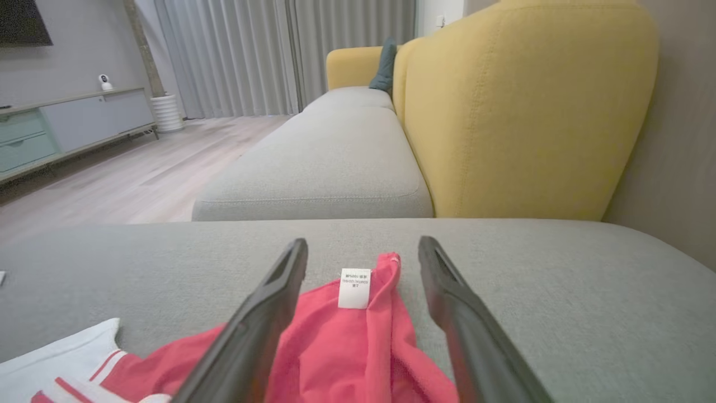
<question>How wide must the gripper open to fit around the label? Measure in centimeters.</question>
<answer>2.5</answer>
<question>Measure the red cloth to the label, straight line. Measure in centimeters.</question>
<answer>4.7</answer>
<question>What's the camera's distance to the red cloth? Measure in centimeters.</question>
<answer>20.0</answer>
